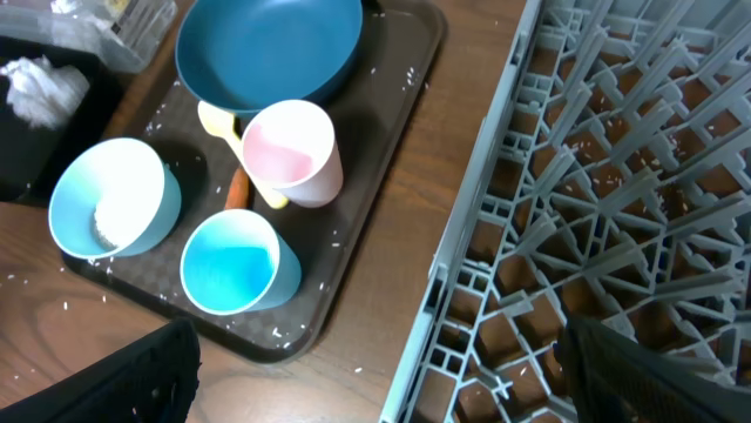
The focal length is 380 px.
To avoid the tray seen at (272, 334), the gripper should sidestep right.
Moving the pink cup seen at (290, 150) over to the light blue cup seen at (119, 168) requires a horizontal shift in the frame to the left.
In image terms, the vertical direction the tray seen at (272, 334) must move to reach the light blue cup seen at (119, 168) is up.
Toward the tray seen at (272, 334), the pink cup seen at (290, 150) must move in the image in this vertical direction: down.
